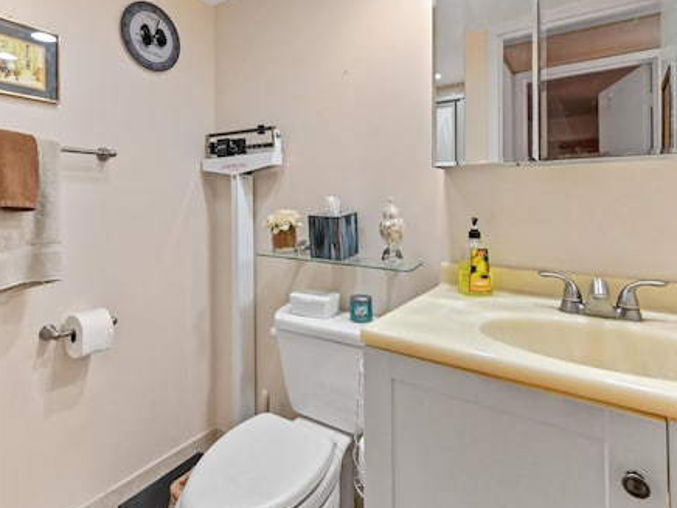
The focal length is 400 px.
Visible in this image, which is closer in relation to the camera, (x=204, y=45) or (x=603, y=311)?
(x=603, y=311)

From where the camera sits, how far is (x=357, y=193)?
4.84ft

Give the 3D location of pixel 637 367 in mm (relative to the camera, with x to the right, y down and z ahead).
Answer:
(643, 243, 985)

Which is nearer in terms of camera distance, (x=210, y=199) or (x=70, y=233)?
(x=70, y=233)

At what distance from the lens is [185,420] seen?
1777 mm

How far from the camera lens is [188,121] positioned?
168cm

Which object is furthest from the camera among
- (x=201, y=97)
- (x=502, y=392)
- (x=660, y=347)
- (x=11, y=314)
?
(x=201, y=97)

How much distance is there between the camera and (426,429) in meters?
0.85

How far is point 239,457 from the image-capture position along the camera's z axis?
3.91 ft

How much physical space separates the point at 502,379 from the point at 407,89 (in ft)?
3.18

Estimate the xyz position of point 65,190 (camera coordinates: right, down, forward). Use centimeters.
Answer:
(-95, -22, 127)

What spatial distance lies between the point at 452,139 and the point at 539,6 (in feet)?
1.33

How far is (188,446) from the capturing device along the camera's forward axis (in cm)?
179

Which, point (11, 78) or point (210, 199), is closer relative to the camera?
point (11, 78)

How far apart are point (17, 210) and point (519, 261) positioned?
1.48 m

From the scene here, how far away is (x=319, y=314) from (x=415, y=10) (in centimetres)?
107

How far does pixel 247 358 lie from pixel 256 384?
14 cm

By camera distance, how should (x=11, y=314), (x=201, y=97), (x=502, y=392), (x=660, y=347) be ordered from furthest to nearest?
(x=201, y=97)
(x=11, y=314)
(x=660, y=347)
(x=502, y=392)

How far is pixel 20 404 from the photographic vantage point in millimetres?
1213

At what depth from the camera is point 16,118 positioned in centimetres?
113

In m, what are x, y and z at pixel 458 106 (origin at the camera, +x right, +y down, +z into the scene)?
(0.36, -0.46, 1.25)

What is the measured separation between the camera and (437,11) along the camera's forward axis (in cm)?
124

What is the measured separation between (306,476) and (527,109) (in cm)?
118
